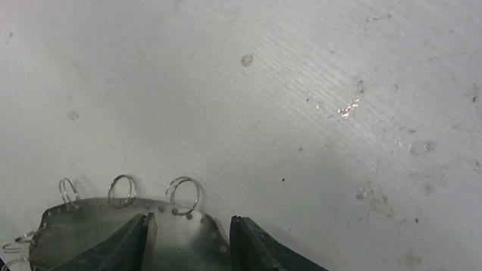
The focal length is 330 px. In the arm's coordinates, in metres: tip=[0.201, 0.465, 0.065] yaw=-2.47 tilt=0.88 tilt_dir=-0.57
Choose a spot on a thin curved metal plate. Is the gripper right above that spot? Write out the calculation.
Thin curved metal plate: at (192, 260)
Spot straight below the gripper: (223, 207)
Error right in the image ≈ -0.018 m
Error up in the image ≈ -0.033 m
Image right, in the arm's axes = (cos(yaw), sin(yaw)) = (cos(-2.47), sin(-2.47)) = (-0.783, -0.622)
Image up, in the arm's axes = (-sin(yaw), cos(yaw)) = (0.622, -0.783)
Move = error right × image right + error up × image up = -0.018 × (-0.783, -0.622) + (-0.033) × (0.622, -0.783) = (-0.006, 0.037) m
Target = tip + move = (0.201, 0.465) + (-0.006, 0.037) = (0.195, 0.502) m
Length of the move = √((-0.006)² + 0.037²) = 0.037 m
Lined up (within 0.02 m)? 0.037 ≥ 0.02, so no
